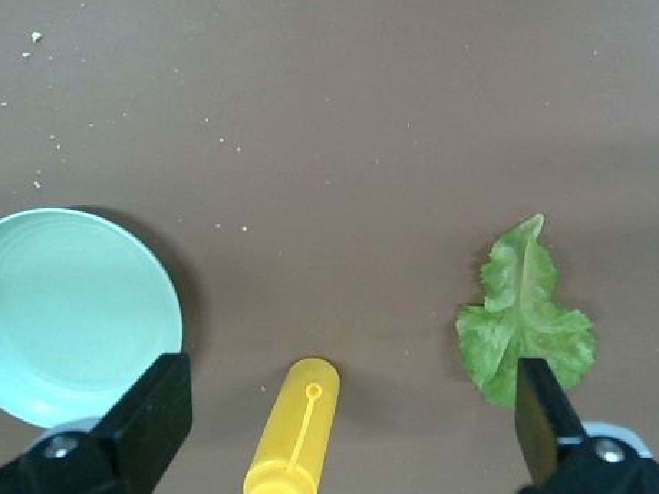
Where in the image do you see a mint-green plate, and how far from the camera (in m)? (56, 315), 0.478 m
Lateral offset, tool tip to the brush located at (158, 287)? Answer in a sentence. I don't see a brush.
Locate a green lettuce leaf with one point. (523, 315)
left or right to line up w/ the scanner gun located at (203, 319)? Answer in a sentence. I can't find the scanner gun in this picture.
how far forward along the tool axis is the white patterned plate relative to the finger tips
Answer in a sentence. I can't find the white patterned plate in this picture.
